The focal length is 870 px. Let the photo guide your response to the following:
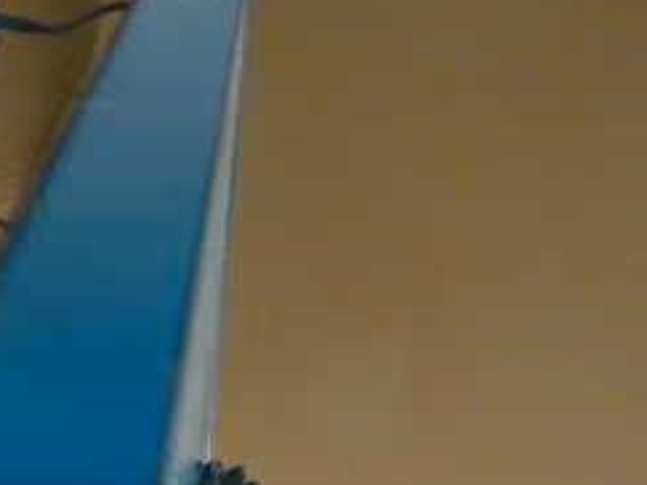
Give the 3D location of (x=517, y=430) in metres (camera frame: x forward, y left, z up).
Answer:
(0.818, -0.166, -0.166)

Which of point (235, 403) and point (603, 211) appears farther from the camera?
point (235, 403)

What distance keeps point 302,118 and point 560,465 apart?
1.253ft

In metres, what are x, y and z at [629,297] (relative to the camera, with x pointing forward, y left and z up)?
(0.783, -0.249, -0.045)

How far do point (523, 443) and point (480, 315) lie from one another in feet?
0.403

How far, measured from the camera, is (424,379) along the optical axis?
2.679 ft

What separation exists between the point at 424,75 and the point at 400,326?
22.3 cm

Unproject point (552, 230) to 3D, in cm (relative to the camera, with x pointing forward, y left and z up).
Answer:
(77.7, -18.7, 1.1)

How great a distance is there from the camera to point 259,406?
0.840 meters

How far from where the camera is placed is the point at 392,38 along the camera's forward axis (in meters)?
0.758

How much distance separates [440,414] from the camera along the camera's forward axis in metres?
0.822

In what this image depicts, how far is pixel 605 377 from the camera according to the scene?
0.799 meters

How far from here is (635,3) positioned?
0.736 metres

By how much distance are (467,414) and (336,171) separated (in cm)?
24.8

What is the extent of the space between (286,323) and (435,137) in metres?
0.216

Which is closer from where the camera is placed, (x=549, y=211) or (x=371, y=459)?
(x=549, y=211)

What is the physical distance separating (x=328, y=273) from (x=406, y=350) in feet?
0.320

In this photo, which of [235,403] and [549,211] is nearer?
[549,211]

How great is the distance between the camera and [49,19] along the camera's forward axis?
0.663 meters

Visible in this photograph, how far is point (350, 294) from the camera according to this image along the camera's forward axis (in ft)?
2.649

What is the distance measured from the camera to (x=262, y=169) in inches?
31.20
